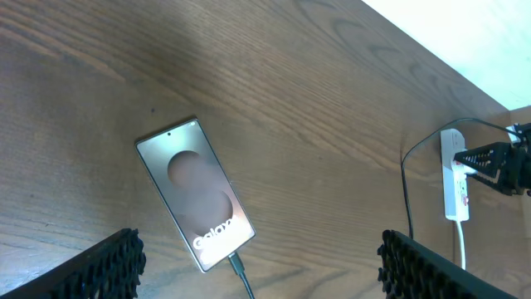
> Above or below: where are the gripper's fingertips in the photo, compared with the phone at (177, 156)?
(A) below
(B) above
(A)
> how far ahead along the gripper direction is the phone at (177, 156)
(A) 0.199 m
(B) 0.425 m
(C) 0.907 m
(A)
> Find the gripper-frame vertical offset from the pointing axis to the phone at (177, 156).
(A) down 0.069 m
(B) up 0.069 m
(A)
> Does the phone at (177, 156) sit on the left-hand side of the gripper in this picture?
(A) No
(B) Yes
(B)
